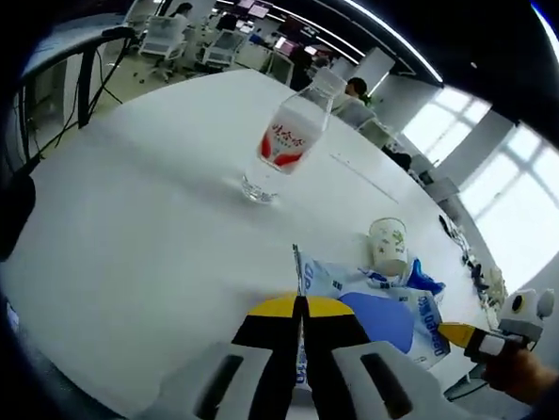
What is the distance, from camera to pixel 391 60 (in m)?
3.782

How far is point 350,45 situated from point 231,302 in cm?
672.2

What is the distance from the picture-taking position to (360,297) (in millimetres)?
151

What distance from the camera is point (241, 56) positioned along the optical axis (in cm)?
376.3

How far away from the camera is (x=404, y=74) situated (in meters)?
4.059

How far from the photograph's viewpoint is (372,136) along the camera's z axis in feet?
9.801

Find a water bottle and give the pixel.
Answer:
[284,144]

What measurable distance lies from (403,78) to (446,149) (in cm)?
338.1

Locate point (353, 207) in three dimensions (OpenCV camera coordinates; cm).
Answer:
(14.9, -0.5, 38.4)

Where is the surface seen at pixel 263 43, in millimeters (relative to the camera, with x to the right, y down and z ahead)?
(-481, -4099, 3648)

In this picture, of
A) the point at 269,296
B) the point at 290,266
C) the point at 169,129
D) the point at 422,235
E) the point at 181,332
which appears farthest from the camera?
the point at 422,235

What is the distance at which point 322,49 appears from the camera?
4546 millimetres

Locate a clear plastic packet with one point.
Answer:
[388,314]

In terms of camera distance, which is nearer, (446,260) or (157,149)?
(157,149)

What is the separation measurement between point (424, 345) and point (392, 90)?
6416 millimetres

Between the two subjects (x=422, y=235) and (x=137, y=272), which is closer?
(x=137, y=272)

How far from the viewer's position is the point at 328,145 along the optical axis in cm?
55.9

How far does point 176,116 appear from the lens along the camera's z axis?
0.293 m

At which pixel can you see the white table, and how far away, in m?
[144,233], 0.157 m

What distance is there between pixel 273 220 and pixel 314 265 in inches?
4.45
